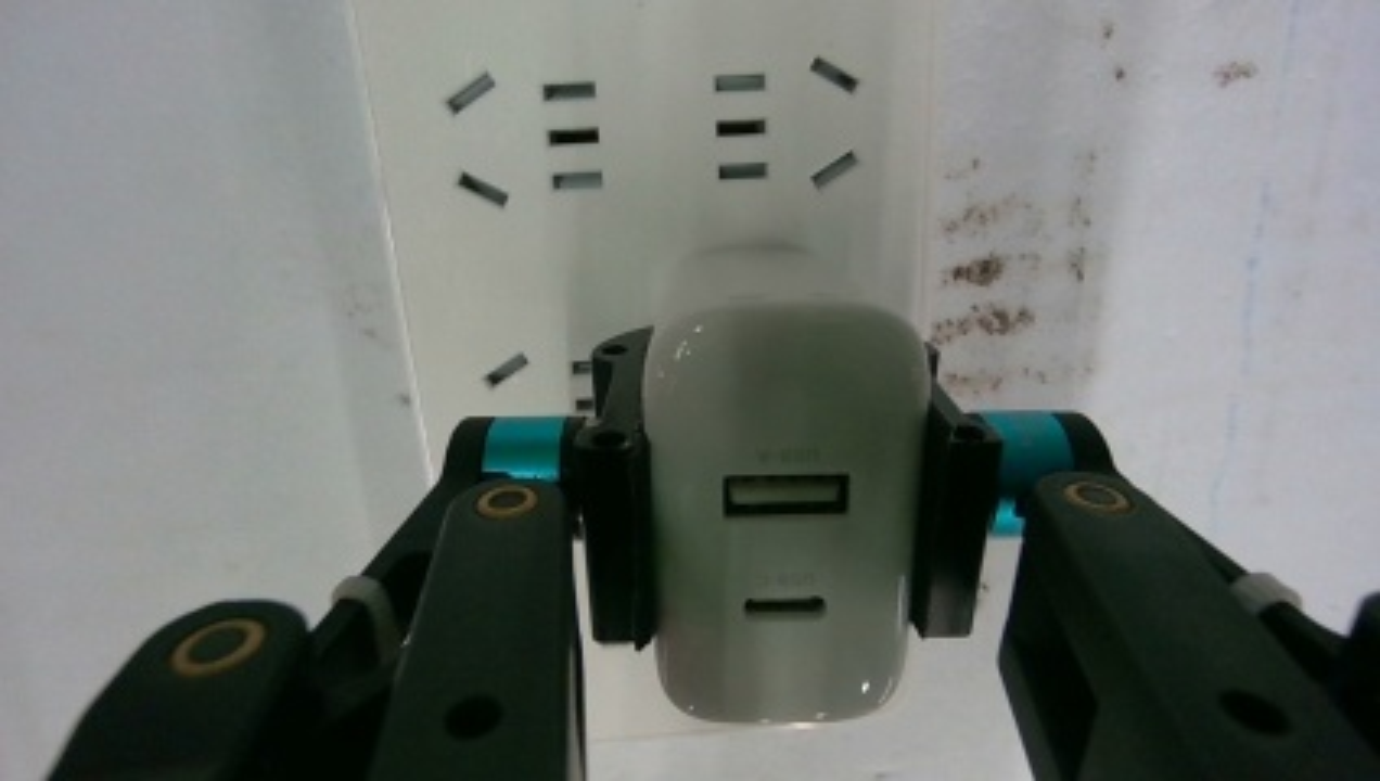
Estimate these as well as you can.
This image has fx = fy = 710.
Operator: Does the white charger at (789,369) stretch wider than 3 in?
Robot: no
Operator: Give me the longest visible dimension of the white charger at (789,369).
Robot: At its longest, the white charger at (789,369) measures roughly 6.7 cm.
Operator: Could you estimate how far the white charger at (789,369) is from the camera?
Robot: The range from the camera to the white charger at (789,369) is 8.1 cm.
